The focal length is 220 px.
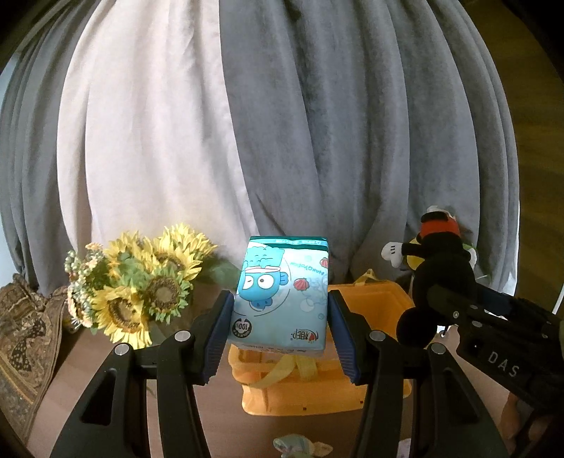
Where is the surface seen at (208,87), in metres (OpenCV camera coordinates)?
(-0.146, -0.310, 0.347)

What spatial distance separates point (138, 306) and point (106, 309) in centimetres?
6.1

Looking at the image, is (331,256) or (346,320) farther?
(331,256)

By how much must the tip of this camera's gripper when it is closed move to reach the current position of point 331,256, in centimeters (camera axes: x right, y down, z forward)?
(11.4, 0.2, 33.5)

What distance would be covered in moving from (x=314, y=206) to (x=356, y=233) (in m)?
0.126

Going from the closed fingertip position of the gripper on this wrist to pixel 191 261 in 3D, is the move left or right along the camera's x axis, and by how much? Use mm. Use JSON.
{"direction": "left", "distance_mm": 132}

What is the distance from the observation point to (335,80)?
311 mm

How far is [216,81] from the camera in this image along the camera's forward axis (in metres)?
0.354

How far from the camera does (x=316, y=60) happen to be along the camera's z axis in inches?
11.25

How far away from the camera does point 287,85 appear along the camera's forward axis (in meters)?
0.298

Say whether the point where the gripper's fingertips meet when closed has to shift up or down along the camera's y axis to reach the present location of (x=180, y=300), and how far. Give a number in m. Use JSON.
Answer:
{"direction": "down", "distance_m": 0.041}

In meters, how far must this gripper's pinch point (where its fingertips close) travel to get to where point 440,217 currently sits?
0.163

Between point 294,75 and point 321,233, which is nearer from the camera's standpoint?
point 294,75

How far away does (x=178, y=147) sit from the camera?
13.41 inches

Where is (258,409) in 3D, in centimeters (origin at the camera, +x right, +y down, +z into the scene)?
(-3.2, 26.6, 26.1)

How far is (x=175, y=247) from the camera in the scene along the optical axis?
12.59 inches

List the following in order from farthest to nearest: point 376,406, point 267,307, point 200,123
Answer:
point 200,123 → point 267,307 → point 376,406

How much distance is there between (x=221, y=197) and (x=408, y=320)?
1.147ft

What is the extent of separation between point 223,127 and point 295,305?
0.413 m

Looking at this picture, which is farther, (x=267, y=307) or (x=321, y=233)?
(x=321, y=233)

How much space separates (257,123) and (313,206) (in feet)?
0.627

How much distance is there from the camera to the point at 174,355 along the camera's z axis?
2.38 inches

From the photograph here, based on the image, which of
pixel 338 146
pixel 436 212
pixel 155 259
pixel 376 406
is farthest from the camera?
pixel 338 146

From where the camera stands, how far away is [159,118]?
32.2cm

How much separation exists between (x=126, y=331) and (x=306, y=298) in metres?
0.255

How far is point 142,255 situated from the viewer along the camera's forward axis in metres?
0.259

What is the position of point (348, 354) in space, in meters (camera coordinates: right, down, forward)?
(0.026, 0.044, 0.072)
